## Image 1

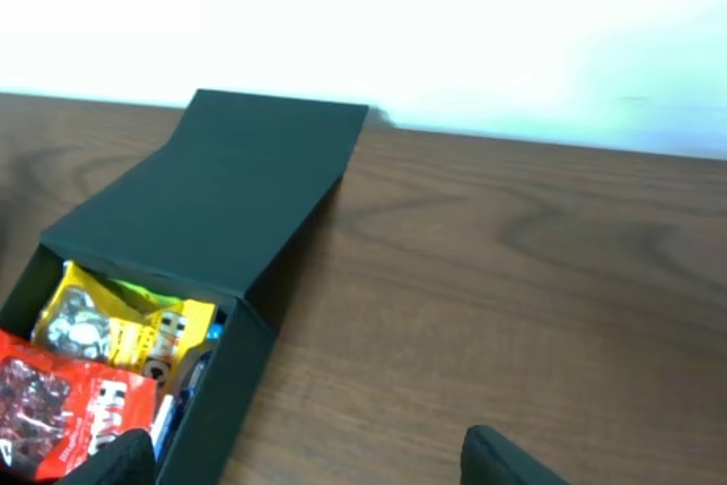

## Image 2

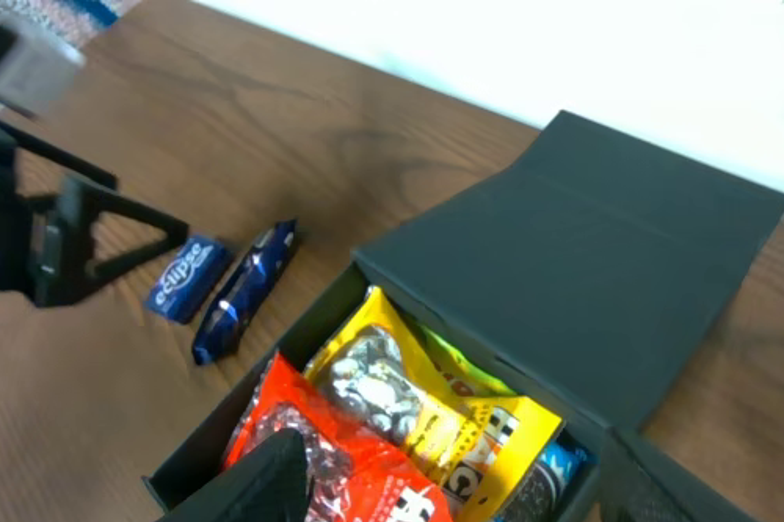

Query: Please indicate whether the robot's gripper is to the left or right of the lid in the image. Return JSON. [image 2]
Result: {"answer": "left"}
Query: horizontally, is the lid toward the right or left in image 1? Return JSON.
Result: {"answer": "left"}
